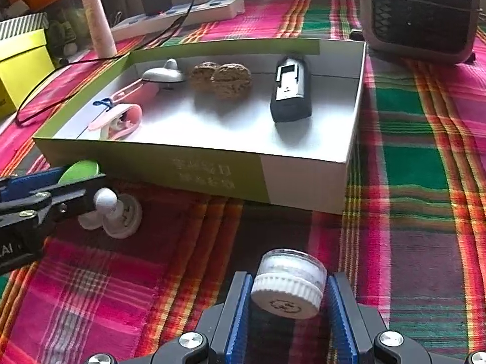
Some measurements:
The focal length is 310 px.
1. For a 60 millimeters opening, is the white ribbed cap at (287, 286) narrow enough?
Yes.
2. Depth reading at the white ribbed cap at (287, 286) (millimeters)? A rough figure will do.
Around 104 millimeters.
